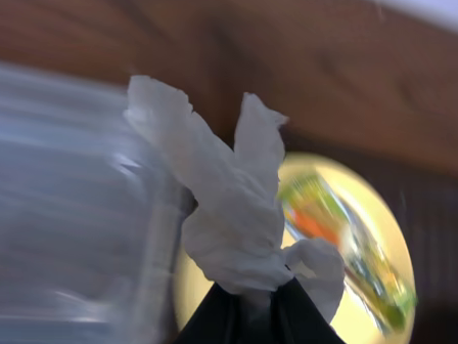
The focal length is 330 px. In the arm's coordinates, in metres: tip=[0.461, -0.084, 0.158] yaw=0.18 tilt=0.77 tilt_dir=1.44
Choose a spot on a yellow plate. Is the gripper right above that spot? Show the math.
Yellow plate: pixel (354, 326)
Spot straight below the gripper: (190, 265)
Error right in the picture ≈ 0.132 m
Error up in the picture ≈ -0.046 m
Picture right, in the arm's axes = (cos(yaw), sin(yaw)) = (cos(0.18), sin(0.18)) = (0.984, 0.179)
Picture up, in the arm's axes = (-sin(yaw), cos(yaw)) = (-0.179, 0.984)
Move = error right × picture right + error up × picture up = 0.132 × (0.984, 0.179) + (-0.046) × (-0.179, 0.984) = (0.138, -0.022) m
New position = tip + move = (0.461, -0.084) + (0.138, -0.022) = (0.599, -0.106) m
Length of the move = √(0.138² + (-0.022)²) = 0.140 m
Lined up (within 0.02 m)? 0.140 ≥ 0.02, so no
